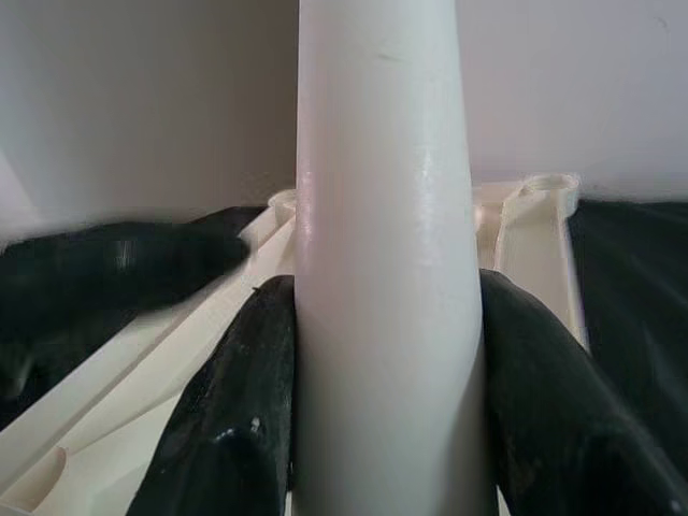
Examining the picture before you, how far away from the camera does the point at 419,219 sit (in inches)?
2.80

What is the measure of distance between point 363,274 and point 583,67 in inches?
18.36

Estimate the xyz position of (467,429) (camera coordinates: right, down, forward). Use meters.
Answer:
(0.019, 0.027, 0.066)

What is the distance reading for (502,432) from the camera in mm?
64

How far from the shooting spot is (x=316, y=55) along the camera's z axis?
7.9cm

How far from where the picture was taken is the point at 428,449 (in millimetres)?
64

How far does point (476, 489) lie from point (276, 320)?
0.04 metres

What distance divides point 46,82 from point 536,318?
1.05 meters

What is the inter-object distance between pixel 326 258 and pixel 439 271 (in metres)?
0.02

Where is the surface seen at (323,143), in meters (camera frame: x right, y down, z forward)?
(-0.004, -0.019, 0.077)

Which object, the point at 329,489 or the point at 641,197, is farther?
the point at 641,197

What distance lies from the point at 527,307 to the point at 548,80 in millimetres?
456

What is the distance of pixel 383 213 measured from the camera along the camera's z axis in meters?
0.07

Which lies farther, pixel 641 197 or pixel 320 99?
pixel 641 197

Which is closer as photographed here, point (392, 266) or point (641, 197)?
point (392, 266)

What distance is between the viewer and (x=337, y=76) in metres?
0.08

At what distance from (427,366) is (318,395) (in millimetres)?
18

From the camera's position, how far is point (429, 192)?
0.07 m

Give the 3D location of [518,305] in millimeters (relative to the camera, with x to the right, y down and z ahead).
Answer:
(29, 9, 71)

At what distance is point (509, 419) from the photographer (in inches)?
2.43

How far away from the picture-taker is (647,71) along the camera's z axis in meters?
0.41
